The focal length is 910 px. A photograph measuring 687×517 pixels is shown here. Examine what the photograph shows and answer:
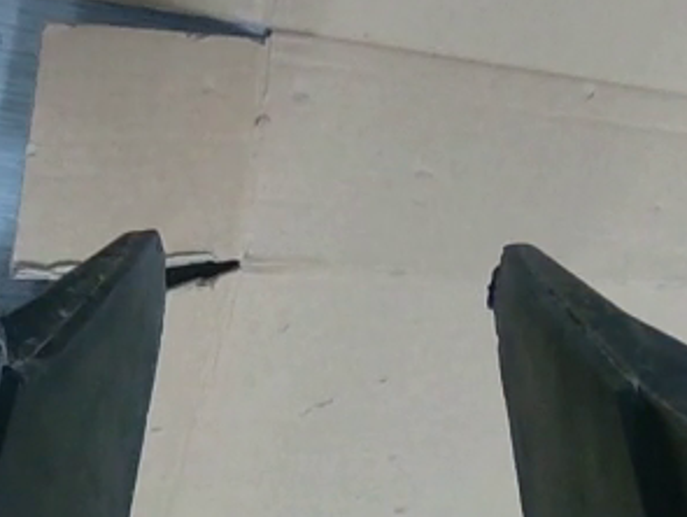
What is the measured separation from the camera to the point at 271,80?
8.47 inches

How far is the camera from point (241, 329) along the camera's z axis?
256mm

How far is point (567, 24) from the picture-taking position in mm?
233

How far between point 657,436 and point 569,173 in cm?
19.3

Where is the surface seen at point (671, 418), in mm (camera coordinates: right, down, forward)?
(27, 13, 78)

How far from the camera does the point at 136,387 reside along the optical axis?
134 mm

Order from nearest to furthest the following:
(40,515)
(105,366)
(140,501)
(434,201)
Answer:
(40,515) < (105,366) < (434,201) < (140,501)

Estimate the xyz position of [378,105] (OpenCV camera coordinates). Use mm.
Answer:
(9, -39, 229)

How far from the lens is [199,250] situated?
0.764 ft

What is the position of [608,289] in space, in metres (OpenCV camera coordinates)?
(0.084, 0.009, 0.294)

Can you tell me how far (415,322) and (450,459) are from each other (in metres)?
0.066

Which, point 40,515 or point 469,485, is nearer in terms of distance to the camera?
point 40,515

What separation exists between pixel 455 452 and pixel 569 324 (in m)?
0.219

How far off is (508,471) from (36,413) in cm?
26.4

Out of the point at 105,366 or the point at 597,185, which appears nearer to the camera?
the point at 105,366

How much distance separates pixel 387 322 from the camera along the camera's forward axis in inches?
10.74

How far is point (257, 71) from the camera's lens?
0.212 meters

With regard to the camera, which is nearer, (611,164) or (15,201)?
(15,201)

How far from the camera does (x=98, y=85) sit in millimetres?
197

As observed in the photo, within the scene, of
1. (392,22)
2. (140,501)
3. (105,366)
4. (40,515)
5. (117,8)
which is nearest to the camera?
(40,515)

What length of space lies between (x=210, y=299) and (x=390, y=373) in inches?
2.67

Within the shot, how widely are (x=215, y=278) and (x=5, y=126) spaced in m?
0.067

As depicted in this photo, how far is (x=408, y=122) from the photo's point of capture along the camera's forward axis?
235mm
